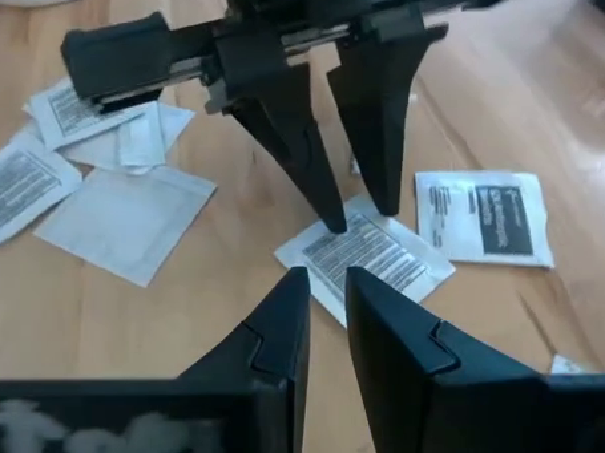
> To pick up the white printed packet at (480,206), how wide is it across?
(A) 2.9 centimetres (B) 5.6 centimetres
B
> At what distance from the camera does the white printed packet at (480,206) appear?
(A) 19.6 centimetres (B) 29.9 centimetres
A
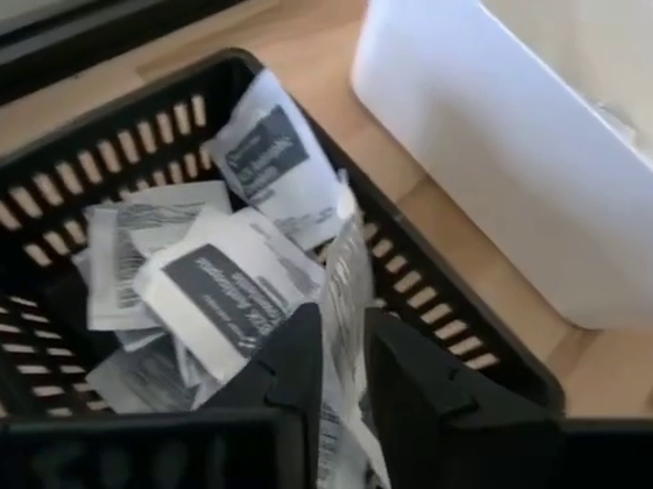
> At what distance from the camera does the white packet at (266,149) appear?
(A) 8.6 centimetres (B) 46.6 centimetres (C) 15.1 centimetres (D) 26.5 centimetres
C
